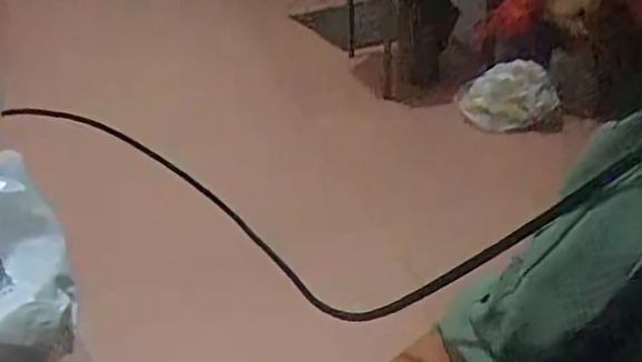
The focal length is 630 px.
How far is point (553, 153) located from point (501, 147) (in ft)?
0.608

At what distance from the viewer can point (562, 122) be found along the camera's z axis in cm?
178.8

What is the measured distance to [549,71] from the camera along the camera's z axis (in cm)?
173.5

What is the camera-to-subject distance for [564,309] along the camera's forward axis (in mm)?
263

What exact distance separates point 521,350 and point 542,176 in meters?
1.621

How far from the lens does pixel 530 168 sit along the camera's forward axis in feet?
5.894

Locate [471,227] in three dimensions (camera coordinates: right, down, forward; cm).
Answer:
(45.0, 13.8, 189.1)

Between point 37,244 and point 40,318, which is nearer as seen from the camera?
point 40,318

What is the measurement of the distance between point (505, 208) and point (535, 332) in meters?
1.608

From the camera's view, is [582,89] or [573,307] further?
[582,89]

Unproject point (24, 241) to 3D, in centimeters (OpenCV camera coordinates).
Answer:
(-21.0, 4.3, 44.9)

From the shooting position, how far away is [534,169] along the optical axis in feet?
5.909

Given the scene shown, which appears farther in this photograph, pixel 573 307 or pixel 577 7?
pixel 577 7

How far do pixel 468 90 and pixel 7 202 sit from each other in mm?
1472

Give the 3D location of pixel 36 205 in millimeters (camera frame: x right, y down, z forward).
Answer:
(-216, 19, 480)

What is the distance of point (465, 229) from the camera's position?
1.912 meters

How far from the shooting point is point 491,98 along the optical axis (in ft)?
5.686

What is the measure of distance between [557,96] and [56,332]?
160.2 cm

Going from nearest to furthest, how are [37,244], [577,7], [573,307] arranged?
1. [573,307]
2. [37,244]
3. [577,7]

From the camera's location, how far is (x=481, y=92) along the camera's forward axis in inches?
69.51

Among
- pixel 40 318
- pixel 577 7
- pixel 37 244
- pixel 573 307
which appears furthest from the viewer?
pixel 577 7

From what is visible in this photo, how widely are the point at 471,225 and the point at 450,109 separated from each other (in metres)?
0.371

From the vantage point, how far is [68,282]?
0.457 meters
